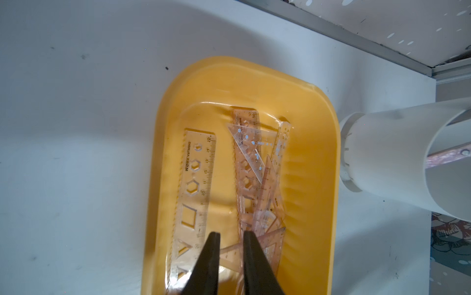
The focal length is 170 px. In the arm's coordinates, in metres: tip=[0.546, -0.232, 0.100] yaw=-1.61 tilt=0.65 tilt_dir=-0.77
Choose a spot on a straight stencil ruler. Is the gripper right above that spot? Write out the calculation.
Straight stencil ruler: at (196, 179)
Where the gripper would land: (197, 198)
Error right in the picture ≈ -0.001 m
Error up in the picture ≈ 0.018 m
Picture right, in the arm's axes = (cos(yaw), sin(yaw)) = (cos(-1.61), sin(-1.61)) = (-0.039, -0.999)
Picture up, in the arm's axes = (-sin(yaw), cos(yaw)) = (0.999, -0.039)
Move = error right × picture right + error up × picture up = -0.001 × (-0.039, -0.999) + 0.018 × (0.999, -0.039) = (0.018, 0.000) m
Target = tip + move = (0.546, -0.232) + (0.018, 0.000) = (0.564, -0.232) m
Length of the move = √(0.018² + 0.000²) = 0.018 m
Lined up (within 0.02 m)? 0.018 < 0.02, so yes
